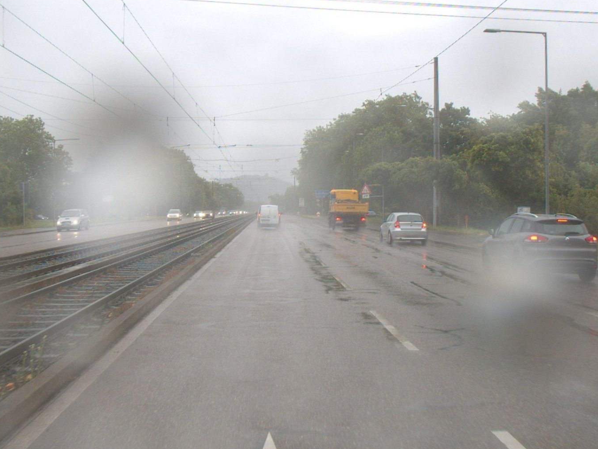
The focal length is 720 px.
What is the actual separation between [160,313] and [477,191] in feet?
117

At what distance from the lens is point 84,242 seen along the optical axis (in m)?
31.9

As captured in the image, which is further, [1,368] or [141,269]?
[141,269]

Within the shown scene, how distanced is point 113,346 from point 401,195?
55839 mm

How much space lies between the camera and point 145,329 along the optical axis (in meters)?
9.15

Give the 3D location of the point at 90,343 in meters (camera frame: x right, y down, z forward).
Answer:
(-2.51, 1.36, 8.62)

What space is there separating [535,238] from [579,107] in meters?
57.5

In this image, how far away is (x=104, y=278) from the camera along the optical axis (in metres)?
17.6

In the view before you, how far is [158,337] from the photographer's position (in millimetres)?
8582

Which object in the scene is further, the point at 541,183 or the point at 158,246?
the point at 541,183

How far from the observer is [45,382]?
5.92 metres

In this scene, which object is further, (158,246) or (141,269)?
(158,246)

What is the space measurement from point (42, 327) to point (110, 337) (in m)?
2.96

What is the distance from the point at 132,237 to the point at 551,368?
37.0 metres

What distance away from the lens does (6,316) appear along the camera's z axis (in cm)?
1091

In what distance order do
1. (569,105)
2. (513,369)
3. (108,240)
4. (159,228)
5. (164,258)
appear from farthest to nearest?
(569,105)
(159,228)
(108,240)
(164,258)
(513,369)

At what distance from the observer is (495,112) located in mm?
45880

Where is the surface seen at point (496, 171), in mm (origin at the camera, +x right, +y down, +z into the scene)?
(9577, -2487, 34899)

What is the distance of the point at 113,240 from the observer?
123 ft

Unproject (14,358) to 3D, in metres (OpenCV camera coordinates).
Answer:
(-3.07, 1.37, 7.70)

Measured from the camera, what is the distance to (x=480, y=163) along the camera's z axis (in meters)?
33.8

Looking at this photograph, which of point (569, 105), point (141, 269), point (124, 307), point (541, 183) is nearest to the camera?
point (124, 307)

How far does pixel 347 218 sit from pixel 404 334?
43.9 meters
